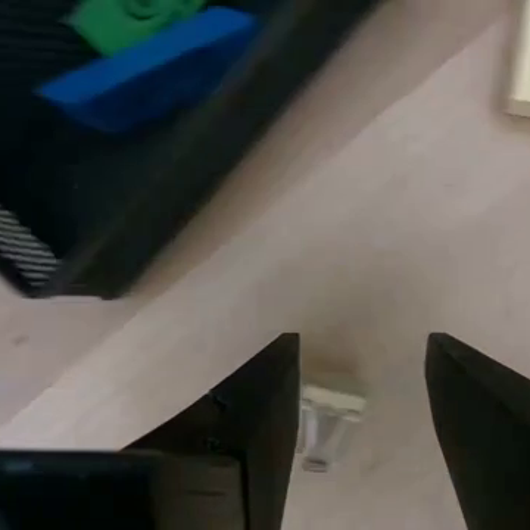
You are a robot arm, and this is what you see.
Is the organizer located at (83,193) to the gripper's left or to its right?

left

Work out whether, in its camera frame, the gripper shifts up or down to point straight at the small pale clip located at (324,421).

down

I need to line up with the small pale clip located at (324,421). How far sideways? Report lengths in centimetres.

0.5 centimeters to the left

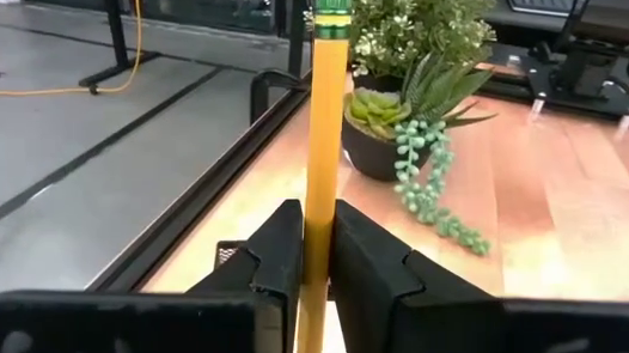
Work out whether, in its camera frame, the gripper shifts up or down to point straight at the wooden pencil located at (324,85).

up

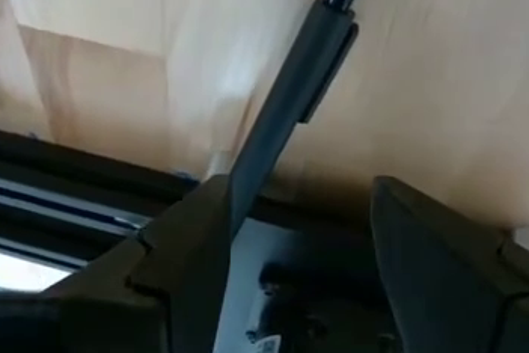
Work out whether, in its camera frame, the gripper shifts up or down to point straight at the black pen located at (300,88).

up

